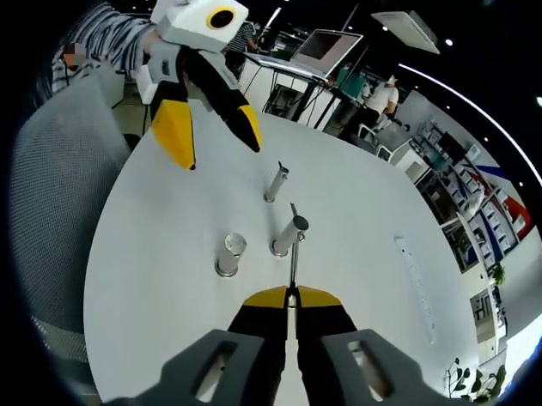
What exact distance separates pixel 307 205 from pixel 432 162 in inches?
160.13

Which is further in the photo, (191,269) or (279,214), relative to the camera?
(279,214)

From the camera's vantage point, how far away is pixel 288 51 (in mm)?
2460

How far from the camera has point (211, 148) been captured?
1.061 feet

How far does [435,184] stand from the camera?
137.33 inches

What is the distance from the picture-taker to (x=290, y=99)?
94.00 inches

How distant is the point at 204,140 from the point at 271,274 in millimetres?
278

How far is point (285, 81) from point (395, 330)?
208.0 cm

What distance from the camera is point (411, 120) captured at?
4010 millimetres

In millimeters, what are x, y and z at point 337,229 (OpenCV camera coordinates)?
(117, 47, 305)

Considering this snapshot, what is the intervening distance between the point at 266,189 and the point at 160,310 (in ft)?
0.783

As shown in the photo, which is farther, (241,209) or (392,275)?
(392,275)

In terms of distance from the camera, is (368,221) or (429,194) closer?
(368,221)

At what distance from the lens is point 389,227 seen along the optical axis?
38.5 centimetres

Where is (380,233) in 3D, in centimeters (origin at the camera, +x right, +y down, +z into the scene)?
(24.6, 6.9, 35.1)

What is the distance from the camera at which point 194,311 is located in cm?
14.9

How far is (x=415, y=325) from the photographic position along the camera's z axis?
21.2cm
